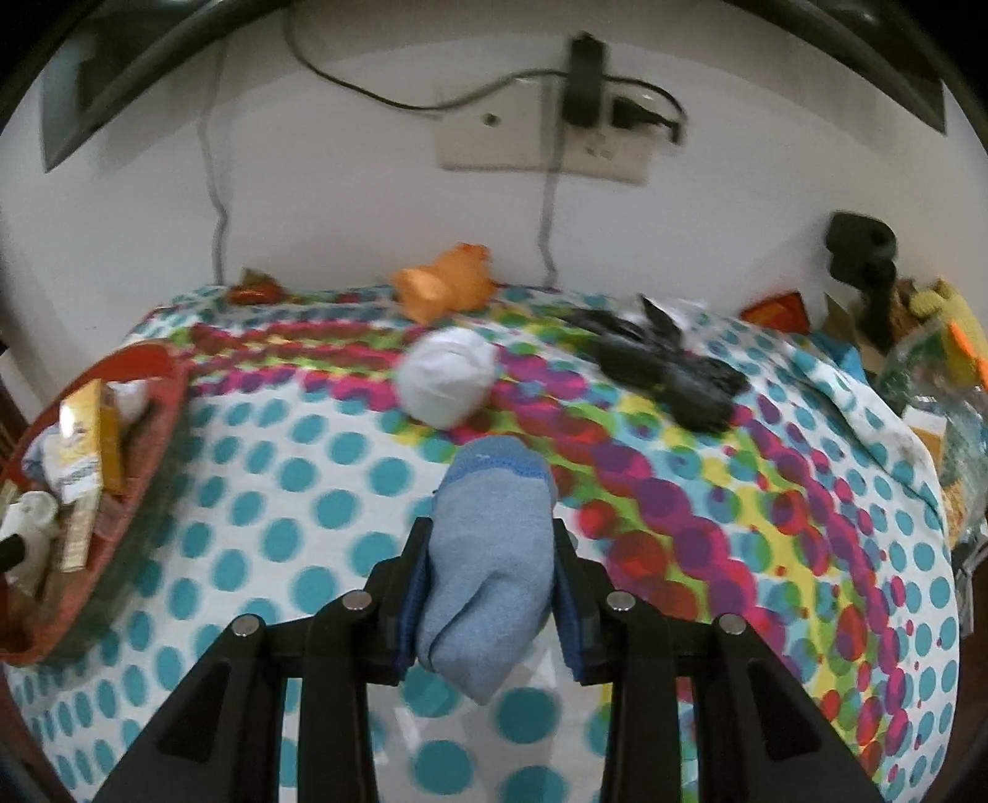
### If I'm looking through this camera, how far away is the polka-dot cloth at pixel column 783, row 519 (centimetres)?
about 16.3 centimetres

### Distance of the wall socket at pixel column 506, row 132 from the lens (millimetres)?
about 234 millimetres

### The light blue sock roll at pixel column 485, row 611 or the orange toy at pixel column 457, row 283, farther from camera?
the orange toy

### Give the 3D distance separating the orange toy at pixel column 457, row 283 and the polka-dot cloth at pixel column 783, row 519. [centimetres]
about 27.7 centimetres

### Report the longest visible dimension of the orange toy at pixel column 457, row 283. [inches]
about 2.9 inches

